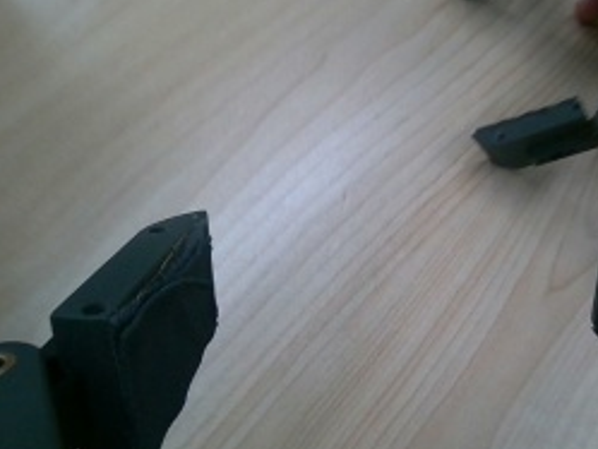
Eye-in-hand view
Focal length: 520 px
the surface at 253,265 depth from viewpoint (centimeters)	18.1
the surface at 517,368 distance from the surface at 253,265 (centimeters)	9.9
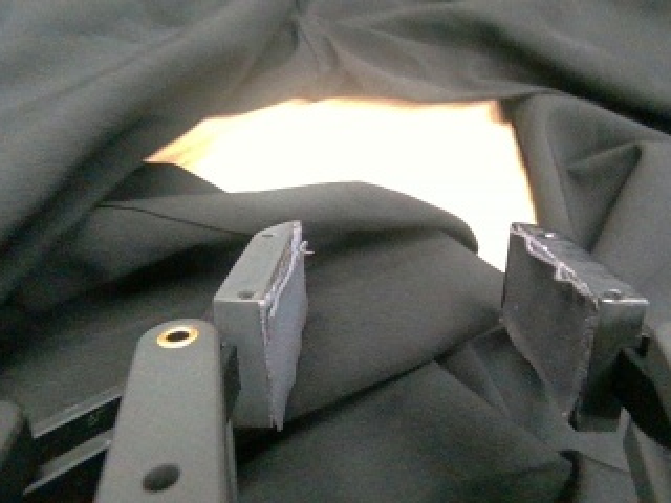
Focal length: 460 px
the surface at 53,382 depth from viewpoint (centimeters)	11.2
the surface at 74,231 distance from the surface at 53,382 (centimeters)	4.3
